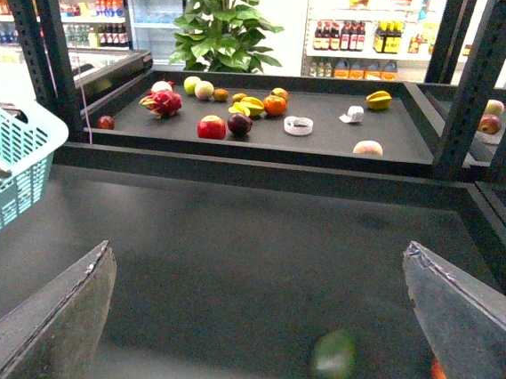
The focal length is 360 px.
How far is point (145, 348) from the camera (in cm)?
54.2
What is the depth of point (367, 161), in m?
0.893
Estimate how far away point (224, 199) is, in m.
0.871
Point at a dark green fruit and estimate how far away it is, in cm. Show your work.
Location: (334, 353)
Edge pixels: (311, 353), (357, 353)
Size in pixels = 357 − 311 = 46 px
Real size ≈ 6.2 cm
Distance from the camera = focal length × real size ÷ size in pixels = 360 × 6.2 ÷ 46 = 48.5 cm
